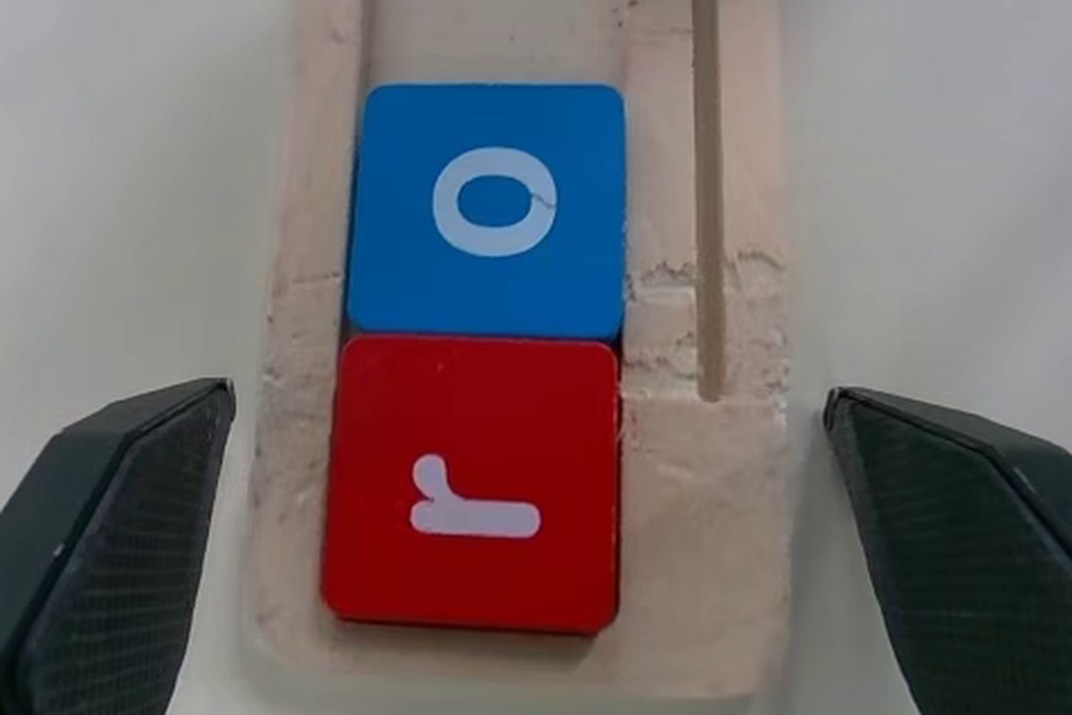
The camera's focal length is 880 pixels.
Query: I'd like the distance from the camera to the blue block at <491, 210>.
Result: roughly 10.2 centimeters
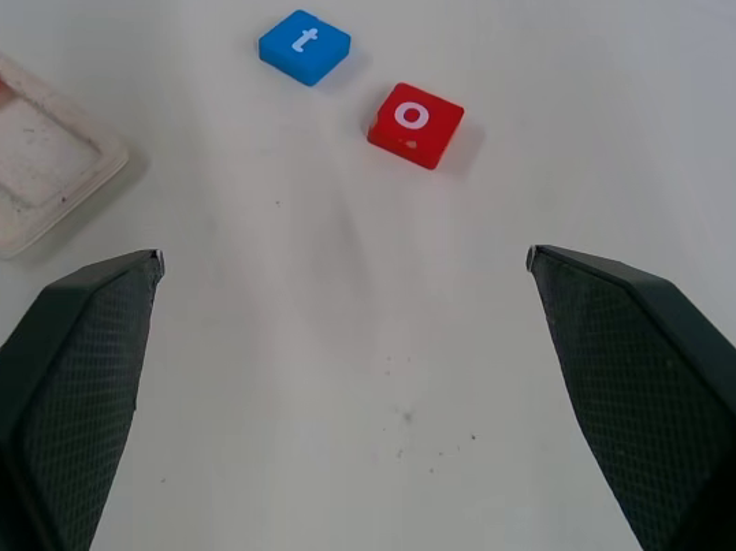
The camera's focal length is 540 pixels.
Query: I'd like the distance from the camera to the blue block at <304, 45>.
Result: roughly 24.1 centimeters
